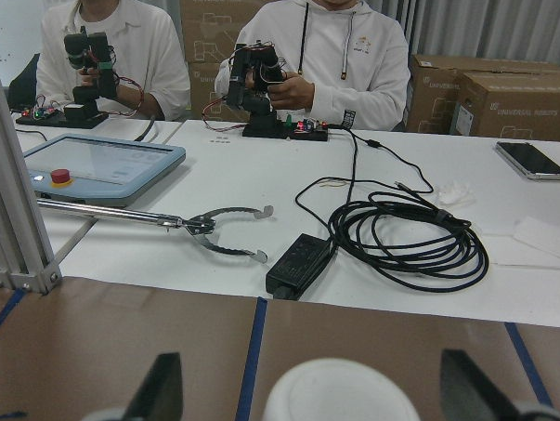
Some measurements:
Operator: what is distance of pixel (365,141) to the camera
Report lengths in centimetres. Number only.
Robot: 97.4
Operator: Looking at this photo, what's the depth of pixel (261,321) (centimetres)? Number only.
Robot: 40.9
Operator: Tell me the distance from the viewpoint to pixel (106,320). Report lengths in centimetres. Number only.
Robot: 40.5
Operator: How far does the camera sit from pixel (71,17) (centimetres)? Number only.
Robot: 127.6
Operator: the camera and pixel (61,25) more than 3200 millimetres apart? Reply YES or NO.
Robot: NO
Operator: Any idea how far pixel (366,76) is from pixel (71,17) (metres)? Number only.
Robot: 0.893
